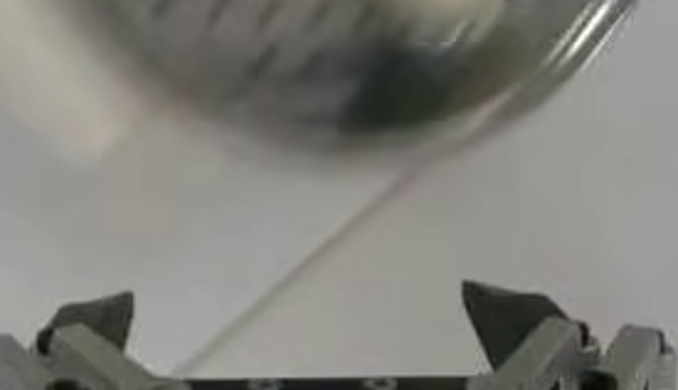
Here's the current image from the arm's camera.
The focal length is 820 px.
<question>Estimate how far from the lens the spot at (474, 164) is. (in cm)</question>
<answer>62.8 cm.</answer>
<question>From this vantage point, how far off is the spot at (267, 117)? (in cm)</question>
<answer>34.2 cm.</answer>
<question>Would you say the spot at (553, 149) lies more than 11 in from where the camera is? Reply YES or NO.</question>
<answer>YES.</answer>
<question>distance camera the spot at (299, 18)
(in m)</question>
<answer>0.357 m.</answer>
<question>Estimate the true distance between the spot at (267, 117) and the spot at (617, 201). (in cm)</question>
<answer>46.0 cm.</answer>
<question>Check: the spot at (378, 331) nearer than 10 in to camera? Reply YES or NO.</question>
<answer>NO.</answer>
